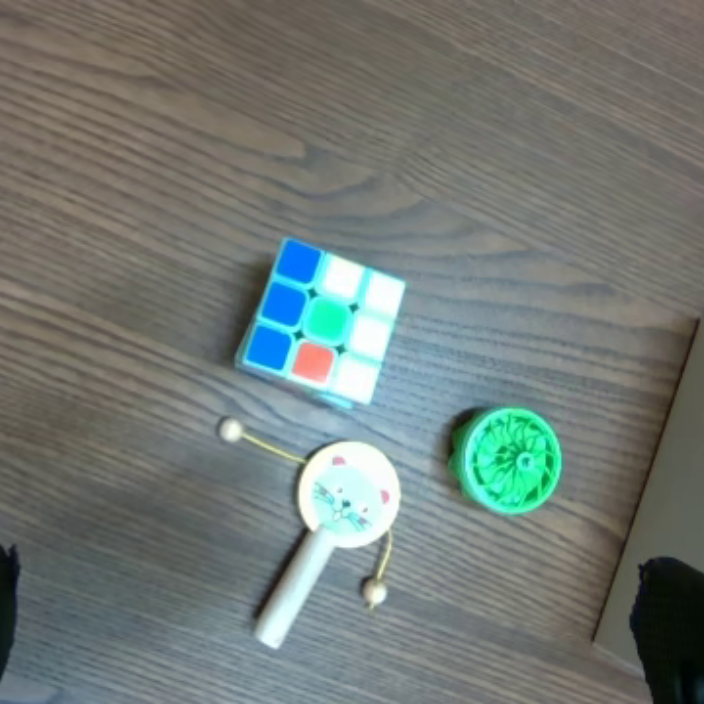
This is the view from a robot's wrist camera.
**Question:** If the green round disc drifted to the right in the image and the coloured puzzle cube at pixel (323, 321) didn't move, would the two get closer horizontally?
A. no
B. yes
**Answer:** A.

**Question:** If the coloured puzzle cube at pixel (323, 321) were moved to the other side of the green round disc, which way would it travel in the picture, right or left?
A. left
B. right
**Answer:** B.

